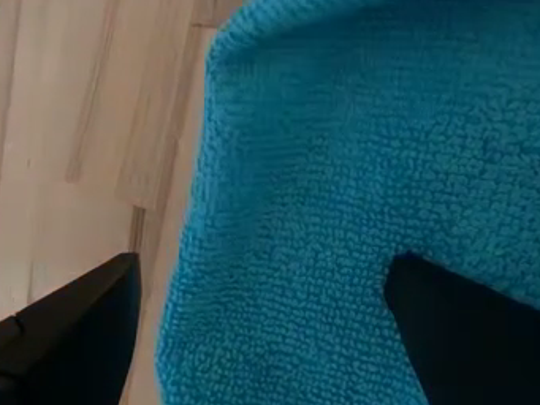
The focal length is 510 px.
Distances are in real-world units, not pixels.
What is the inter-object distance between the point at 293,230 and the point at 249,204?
1.2cm

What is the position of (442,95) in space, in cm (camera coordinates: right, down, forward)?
(3.5, -2.2, 10.8)

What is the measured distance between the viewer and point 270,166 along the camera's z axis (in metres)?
0.123

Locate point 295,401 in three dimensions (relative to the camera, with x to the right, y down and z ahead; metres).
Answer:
(0.006, 0.048, 0.126)

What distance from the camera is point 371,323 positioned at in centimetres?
11.8

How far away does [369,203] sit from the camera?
0.116 metres

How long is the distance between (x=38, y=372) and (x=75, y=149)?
0.103m

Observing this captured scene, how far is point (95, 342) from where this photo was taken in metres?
0.076

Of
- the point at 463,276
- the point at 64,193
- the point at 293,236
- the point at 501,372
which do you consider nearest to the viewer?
the point at 501,372

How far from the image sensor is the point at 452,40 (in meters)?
0.105

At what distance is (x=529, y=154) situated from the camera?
0.102 metres

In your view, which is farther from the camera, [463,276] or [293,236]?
[293,236]

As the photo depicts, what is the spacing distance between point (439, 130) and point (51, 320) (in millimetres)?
82

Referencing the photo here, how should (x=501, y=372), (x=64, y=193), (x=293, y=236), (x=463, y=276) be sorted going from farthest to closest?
(x=64, y=193) > (x=293, y=236) > (x=463, y=276) > (x=501, y=372)

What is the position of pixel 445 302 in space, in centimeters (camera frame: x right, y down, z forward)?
(2.9, 1.7, 8.9)

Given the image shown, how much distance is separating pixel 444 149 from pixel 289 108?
0.117ft

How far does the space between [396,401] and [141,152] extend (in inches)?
3.52

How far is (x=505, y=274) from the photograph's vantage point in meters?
0.104

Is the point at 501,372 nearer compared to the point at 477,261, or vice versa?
the point at 501,372

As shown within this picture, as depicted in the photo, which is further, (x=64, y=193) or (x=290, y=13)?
(x=64, y=193)

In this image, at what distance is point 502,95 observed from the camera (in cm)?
10.3

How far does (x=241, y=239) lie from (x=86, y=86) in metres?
0.067

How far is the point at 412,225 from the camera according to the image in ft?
0.367
